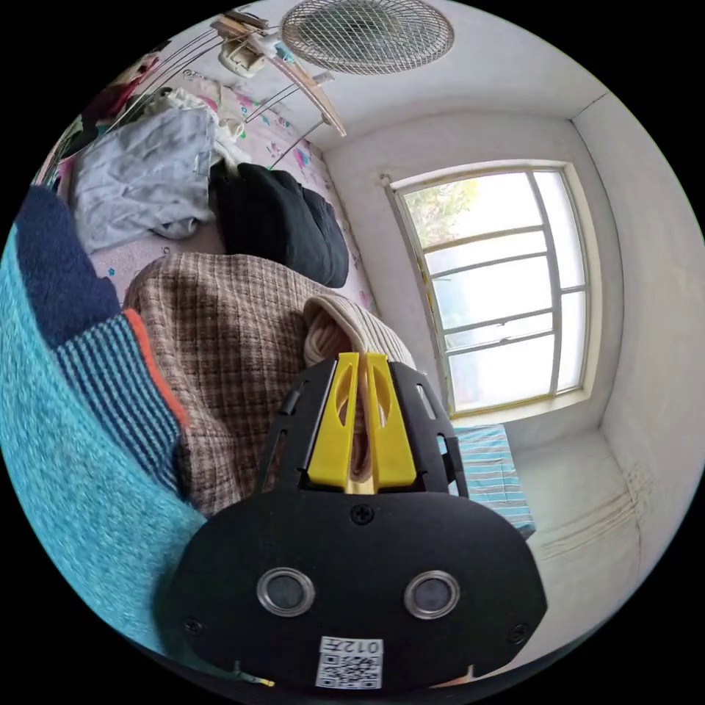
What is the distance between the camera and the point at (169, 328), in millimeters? around 137 mm
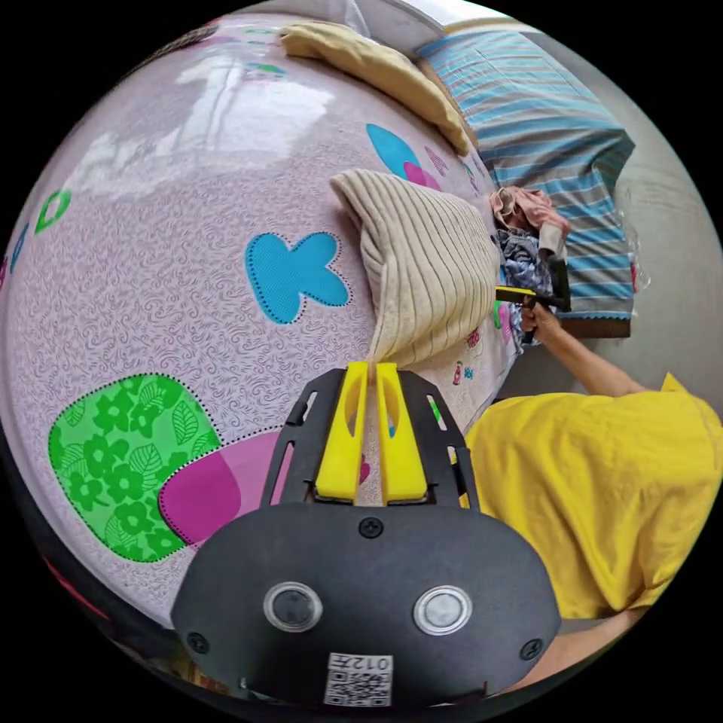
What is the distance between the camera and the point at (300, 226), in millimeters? around 177 mm
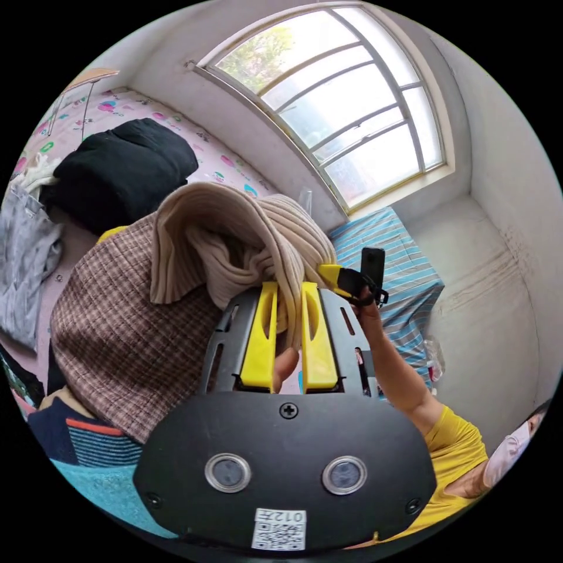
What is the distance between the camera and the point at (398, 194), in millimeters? around 1939 mm
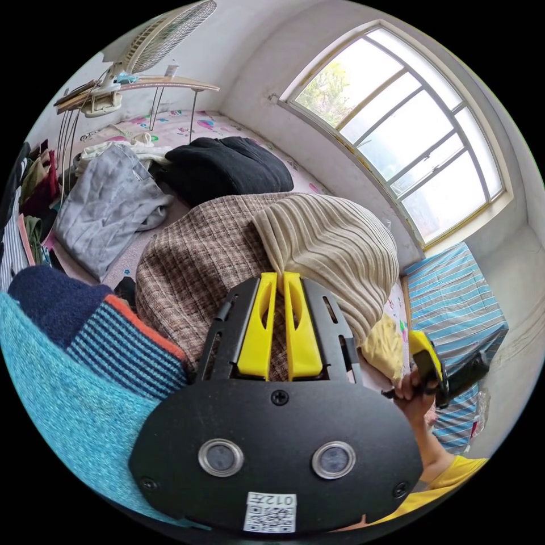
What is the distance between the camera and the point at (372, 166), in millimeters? around 1488 mm
